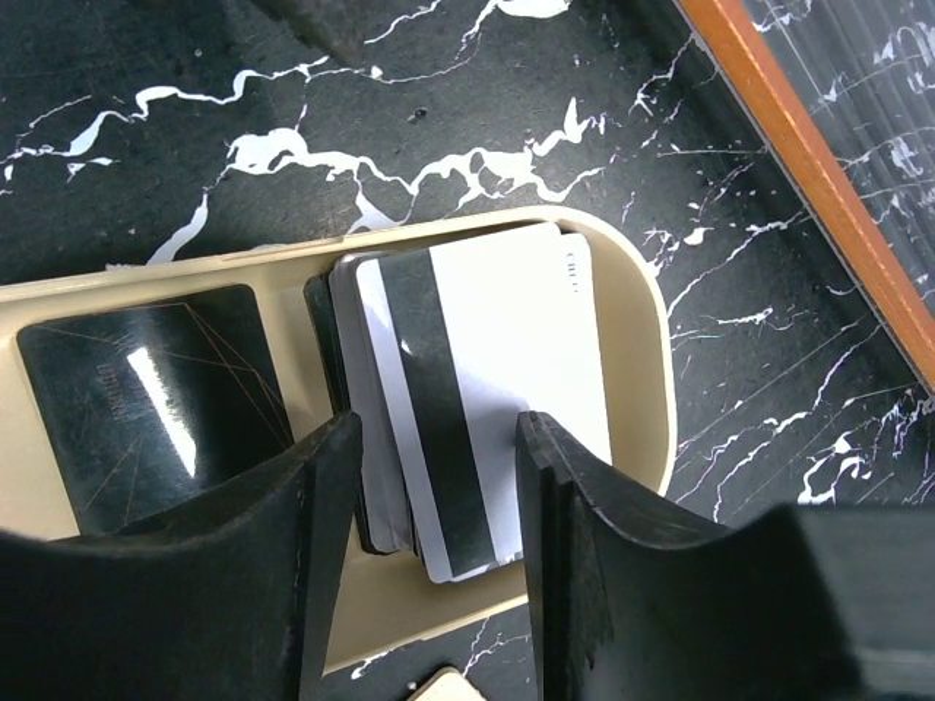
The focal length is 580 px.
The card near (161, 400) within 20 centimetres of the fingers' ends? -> yes
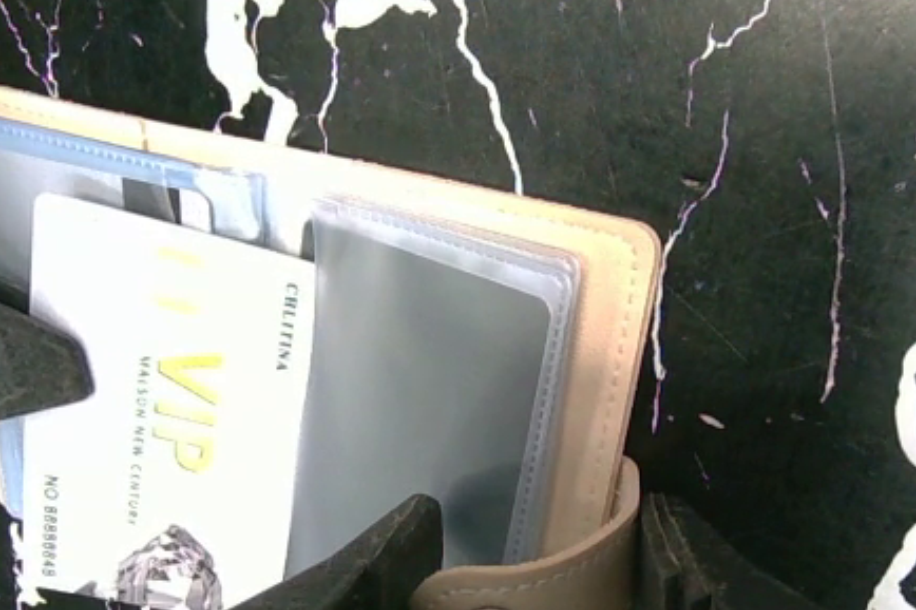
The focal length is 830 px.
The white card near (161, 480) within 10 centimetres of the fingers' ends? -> yes
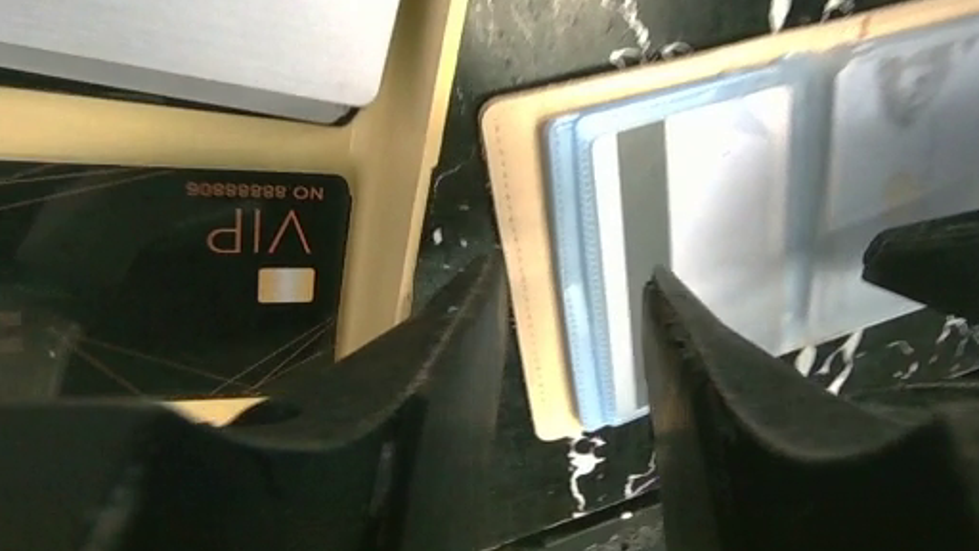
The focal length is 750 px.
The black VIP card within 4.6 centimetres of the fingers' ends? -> no
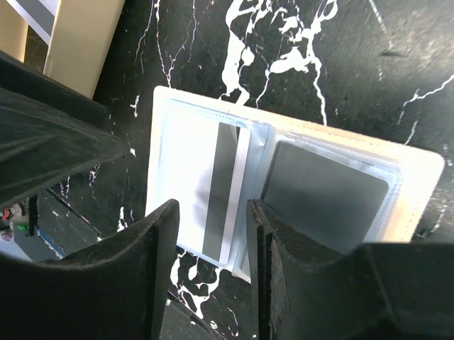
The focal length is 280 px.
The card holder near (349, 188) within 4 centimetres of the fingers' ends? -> no
